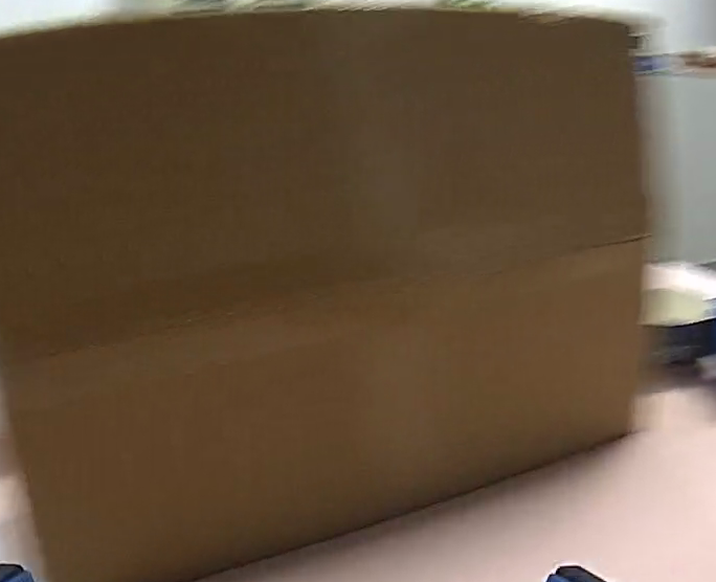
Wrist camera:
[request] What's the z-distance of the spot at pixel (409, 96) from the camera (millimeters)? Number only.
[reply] 395
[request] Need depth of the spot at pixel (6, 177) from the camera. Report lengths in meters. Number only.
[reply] 0.319
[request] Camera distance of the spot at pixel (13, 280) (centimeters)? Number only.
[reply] 32.8
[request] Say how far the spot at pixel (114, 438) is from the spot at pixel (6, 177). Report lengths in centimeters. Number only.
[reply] 13.5
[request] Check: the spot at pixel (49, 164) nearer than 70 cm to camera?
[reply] yes
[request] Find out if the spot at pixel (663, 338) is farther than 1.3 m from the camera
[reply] no
